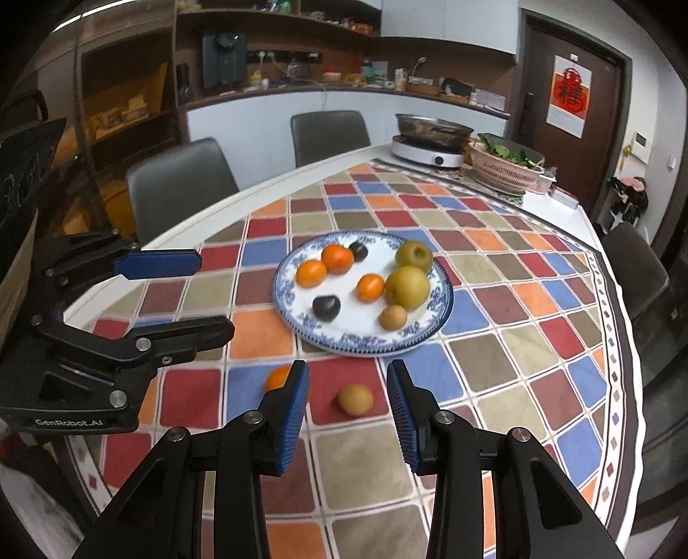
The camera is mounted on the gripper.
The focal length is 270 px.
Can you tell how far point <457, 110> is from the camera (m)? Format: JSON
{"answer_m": 1.39}

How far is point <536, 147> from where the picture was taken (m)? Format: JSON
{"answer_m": 1.50}

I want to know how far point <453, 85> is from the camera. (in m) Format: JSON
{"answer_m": 1.42}

